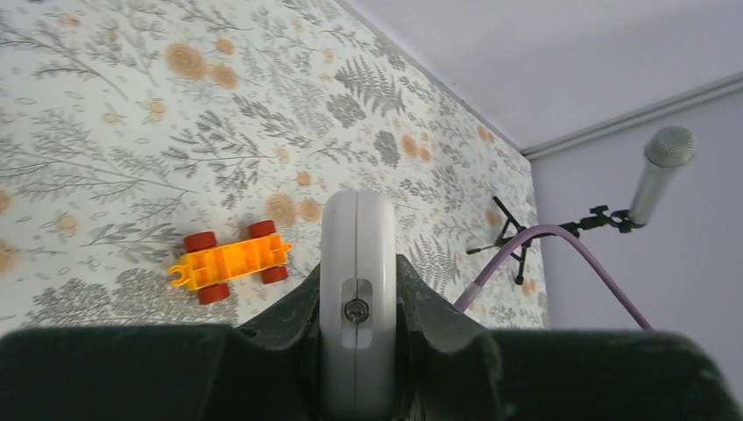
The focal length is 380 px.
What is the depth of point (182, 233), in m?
0.345
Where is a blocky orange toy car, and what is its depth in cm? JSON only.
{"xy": [229, 264], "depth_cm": 34.7}
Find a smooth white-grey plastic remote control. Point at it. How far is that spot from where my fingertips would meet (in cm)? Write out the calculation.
Where the fingertips would meet: pixel (367, 262), depth ≈ 14.9 cm
Smooth white-grey plastic remote control: pixel (357, 238), depth ≈ 8.7 cm
Forward = object depth − fingertip depth = 8.7 − 14.9 = -6.2 cm
Right of the fingertips ≈ -0.2 cm
Down from the fingertips ≈ -1.3 cm
Straight-line distance = √(forward² + right² + down²) = √((-6.2)² + (-0.2)² + (-1.3)²) = 6.3 cm
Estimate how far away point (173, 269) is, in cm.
31.9
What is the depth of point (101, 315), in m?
0.288
